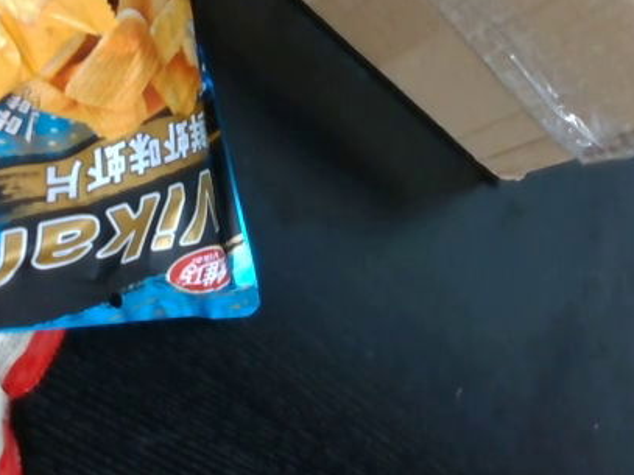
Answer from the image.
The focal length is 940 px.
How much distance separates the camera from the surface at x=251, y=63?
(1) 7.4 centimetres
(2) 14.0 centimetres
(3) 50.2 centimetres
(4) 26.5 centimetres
(3) 50.2 centimetres
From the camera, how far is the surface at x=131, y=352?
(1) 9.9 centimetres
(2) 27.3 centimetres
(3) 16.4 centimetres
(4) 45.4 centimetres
(4) 45.4 centimetres
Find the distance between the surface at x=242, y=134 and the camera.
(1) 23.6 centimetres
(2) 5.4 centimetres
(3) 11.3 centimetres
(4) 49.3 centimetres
(4) 49.3 centimetres
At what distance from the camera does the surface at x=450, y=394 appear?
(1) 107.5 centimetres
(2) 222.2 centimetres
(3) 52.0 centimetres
(3) 52.0 centimetres
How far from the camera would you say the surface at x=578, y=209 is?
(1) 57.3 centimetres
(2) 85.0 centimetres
(1) 57.3 centimetres
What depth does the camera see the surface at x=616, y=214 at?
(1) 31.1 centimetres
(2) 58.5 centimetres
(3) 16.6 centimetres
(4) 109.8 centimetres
(2) 58.5 centimetres
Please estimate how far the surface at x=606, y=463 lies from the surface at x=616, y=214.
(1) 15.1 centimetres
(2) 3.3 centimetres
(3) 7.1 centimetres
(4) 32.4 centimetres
(1) 15.1 centimetres
